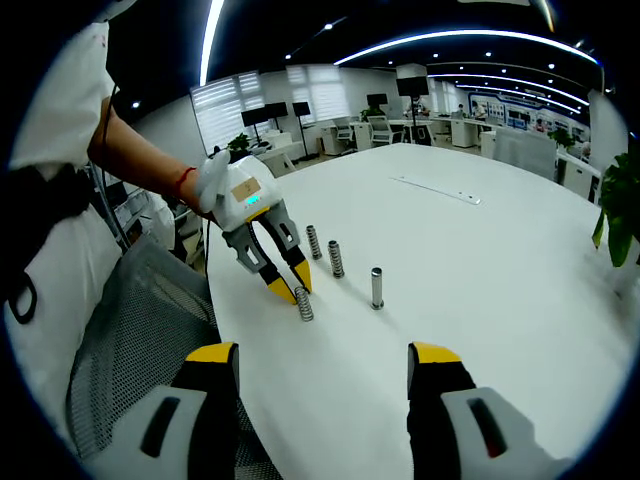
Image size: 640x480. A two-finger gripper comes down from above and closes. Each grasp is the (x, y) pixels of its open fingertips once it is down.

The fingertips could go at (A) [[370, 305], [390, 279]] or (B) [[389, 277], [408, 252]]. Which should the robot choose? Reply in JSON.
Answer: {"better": "A", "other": "misses"}

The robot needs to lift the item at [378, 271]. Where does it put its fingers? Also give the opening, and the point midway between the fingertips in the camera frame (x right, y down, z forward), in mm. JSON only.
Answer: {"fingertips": [[370, 299], [385, 282]], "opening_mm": 32, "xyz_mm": [63, 50, 237]}

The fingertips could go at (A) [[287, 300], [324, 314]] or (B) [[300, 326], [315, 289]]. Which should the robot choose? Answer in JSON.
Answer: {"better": "B", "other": "blocked"}

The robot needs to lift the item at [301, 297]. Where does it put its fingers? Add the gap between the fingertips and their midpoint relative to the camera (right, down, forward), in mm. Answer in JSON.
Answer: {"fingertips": [[291, 310], [319, 303]], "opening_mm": 37, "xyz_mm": [-24, 77, 264]}

